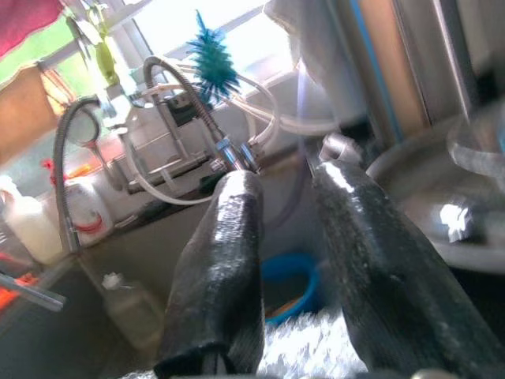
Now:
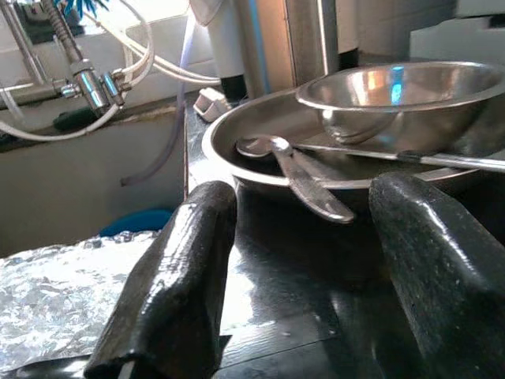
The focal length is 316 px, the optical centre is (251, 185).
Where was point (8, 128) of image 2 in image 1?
[165, 197]
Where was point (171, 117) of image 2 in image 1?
[294, 167]
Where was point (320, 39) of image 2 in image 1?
[449, 70]
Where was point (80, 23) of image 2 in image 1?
[210, 102]
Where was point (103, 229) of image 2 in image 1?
hidden
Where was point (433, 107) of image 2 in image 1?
out of view
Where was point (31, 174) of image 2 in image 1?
[184, 233]
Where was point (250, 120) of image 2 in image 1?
[392, 171]
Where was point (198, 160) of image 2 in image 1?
hidden
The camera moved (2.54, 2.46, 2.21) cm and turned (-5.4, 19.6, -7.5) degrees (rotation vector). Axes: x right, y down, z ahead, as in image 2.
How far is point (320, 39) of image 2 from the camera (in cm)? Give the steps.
Match in image 1: (449, 70)
Lens distortion: small
Without the rotation = (449, 70) rotated by (5.4, -19.6, 7.5) degrees = (338, 72)
Shift in y = 72 - 39 = 33 px
Pixels from centre = 72 - 185 = -113 px
Depth = (focal length · move down - pixels from centre · move ahead) / shift = (316 · 2.46 - (-113) · 2.21) / 33 = (777.36 - (-249.73)) / 33 = 1027.09 / 33 = 31.1 cm
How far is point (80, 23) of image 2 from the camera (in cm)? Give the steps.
Match in image 1: (210, 102)
Lens distortion: small
Without the rotation = (210, 102) rotated by (5.4, -19.6, 7.5) degrees = (103, 45)
Shift in x = 103 - 80 = 23 px
Pixels from centre = 103 - 251 = -148 px
Depth = (focal length · move right - pixels from centre · move ahead) / shift = (316 · 2.54 - (-148) · 2.21) / 23 = (802.64 - (-327.08)) / 23 = 1129.72 / 23 = 49.1 cm
